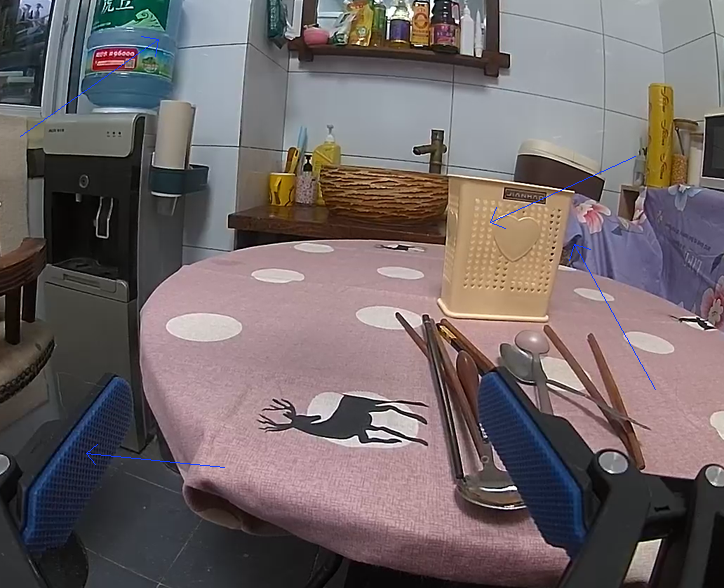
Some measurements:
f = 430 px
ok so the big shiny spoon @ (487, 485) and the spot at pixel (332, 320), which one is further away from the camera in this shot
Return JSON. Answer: {"estimate": "spot at pixel (332, 320)"}
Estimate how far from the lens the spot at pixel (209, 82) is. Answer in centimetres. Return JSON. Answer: {"estimate_cm": 105.9}
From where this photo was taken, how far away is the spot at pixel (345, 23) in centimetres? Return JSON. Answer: {"estimate_cm": 125.7}
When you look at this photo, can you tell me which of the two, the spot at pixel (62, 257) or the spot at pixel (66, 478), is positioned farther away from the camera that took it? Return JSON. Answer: {"estimate": "spot at pixel (62, 257)"}
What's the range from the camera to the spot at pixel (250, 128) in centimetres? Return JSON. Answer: {"estimate_cm": 116.1}
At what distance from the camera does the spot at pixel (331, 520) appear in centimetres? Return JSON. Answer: {"estimate_cm": 19.1}
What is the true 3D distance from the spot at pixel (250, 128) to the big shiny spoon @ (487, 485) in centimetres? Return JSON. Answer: {"estimate_cm": 118.8}
